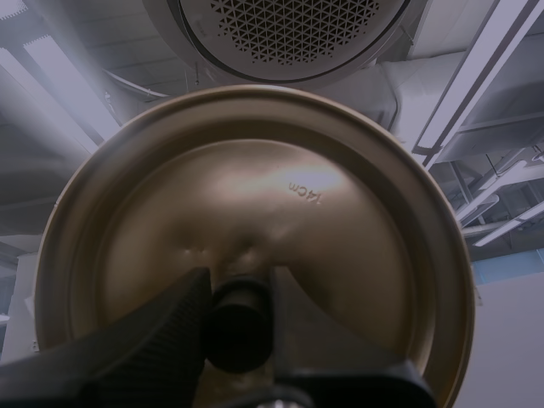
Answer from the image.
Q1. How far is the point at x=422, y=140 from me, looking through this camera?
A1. The point at x=422, y=140 sits about 2.14 m away.

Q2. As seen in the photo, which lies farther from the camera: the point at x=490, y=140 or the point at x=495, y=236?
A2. The point at x=495, y=236 is farther.

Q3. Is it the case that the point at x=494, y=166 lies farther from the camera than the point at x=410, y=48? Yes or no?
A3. Yes.

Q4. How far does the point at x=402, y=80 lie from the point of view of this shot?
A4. It's 2.00 m away.

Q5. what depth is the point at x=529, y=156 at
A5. It's roughly 2.97 m from the lens.

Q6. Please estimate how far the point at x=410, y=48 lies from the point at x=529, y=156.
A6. 1.80 m or so.

